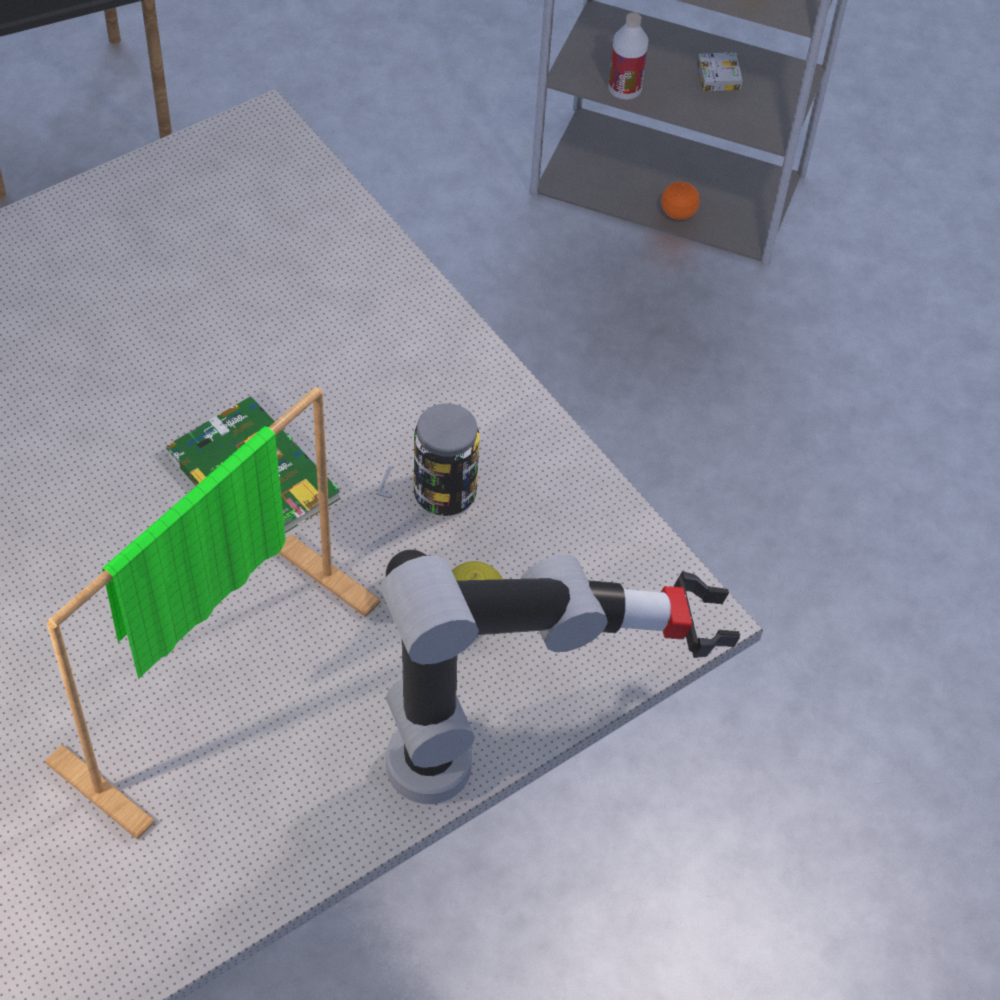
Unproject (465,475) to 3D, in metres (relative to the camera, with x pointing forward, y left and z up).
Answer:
(2.573, 0.046, 0.033)

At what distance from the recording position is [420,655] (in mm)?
2096

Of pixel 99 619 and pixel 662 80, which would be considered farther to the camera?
pixel 662 80

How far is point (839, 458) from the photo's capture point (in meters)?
3.87

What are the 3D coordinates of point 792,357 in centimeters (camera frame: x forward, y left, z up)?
(402.1, -60.8, 29.6)

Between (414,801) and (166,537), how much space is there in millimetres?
490

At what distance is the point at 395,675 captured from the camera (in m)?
2.49

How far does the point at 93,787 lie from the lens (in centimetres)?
235.6

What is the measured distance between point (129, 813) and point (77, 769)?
3.59 inches

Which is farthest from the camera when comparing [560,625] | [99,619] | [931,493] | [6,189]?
[6,189]

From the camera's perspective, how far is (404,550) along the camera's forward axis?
8.335 feet

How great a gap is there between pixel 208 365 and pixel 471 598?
2.650 feet

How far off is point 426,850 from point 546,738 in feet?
3.15

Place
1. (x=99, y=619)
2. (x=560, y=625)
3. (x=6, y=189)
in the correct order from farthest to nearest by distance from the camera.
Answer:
(x=6, y=189) > (x=99, y=619) > (x=560, y=625)

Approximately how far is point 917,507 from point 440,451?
1.57 metres

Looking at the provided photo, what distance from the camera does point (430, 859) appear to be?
3.33 metres

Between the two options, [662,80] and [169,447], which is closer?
[169,447]

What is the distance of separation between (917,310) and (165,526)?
7.836 ft

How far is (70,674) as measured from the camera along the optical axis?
7.008 ft

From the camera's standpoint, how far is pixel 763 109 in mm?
3988

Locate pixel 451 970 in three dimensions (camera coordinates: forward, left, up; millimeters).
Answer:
(3219, 81, -782)

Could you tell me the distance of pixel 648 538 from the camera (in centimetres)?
263.3

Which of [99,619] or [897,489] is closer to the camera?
[99,619]
